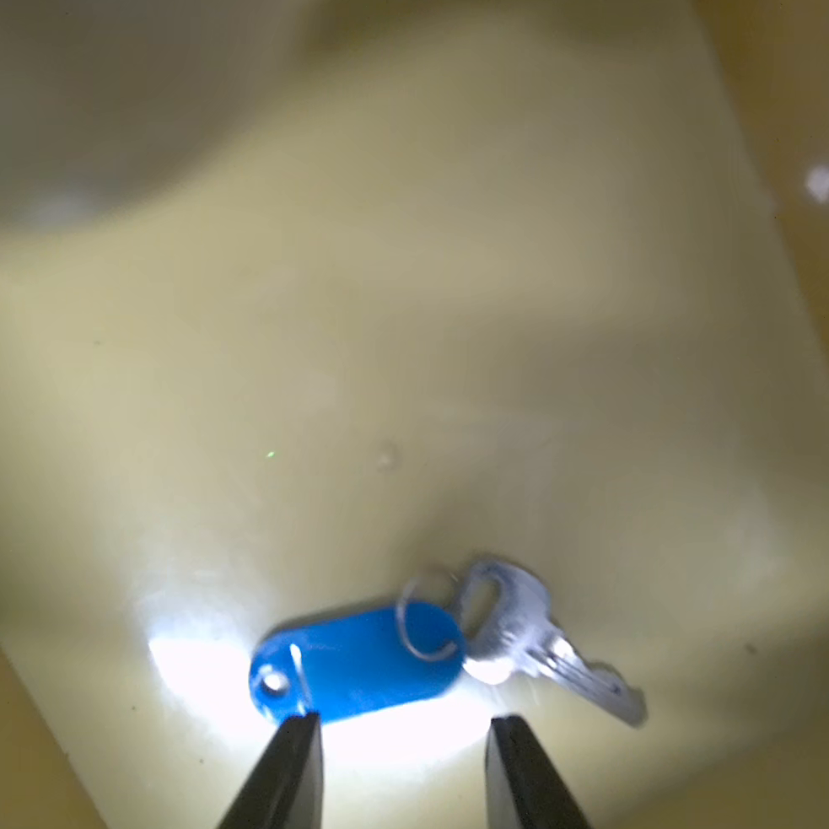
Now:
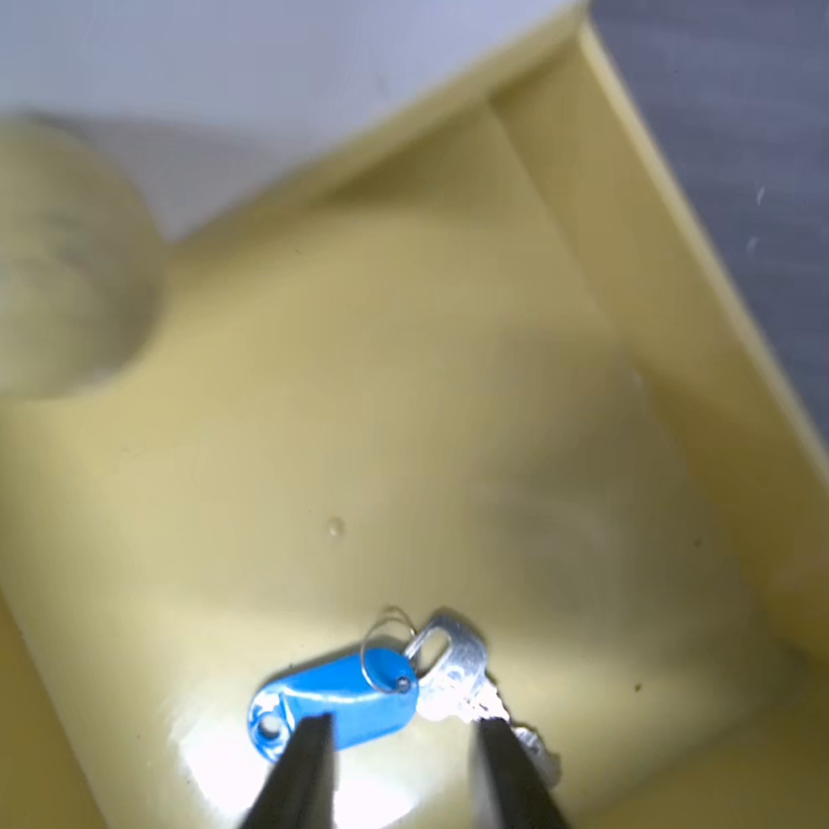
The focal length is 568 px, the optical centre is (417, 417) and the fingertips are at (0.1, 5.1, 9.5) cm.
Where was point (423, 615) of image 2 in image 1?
[470, 561]
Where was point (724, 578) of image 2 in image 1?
out of view
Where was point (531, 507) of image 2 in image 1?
[639, 436]
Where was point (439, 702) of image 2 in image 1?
[493, 657]
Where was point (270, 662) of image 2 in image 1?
[283, 608]
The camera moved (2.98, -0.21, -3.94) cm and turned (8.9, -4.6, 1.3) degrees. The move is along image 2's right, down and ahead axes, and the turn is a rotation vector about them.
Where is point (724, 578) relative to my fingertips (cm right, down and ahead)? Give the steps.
Same point in image 1: out of view, so can't triangulate
Estimated depth ≈ 15.3 cm
Right of the camera ≈ 8.3 cm
Down from the camera ≈ 4.1 cm
From the fingertips = (right, down, depth) − fingertips = (8.3, 4.1, 15.3) − (0.1, 5.1, 9.5) = (8.2, -1.0, 5.8) cm
Would closing now pinch that exact spot? no
